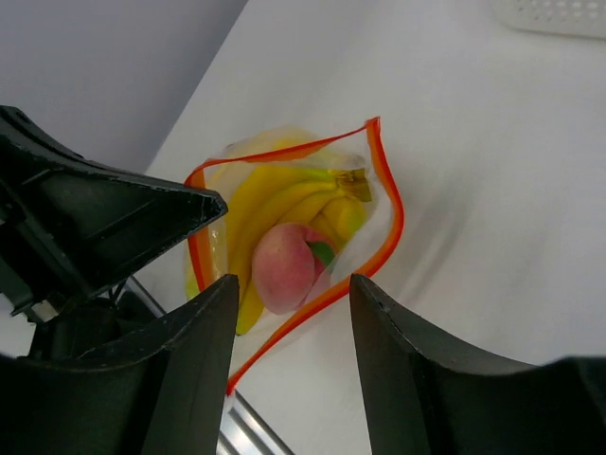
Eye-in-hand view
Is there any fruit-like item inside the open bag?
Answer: Yes, the open bag contains fruit-like items.
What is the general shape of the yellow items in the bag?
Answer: Long and curved
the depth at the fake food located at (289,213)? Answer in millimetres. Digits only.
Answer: 319
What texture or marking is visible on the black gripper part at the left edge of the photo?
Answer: The black gripper part has a row of ridges along its edge.
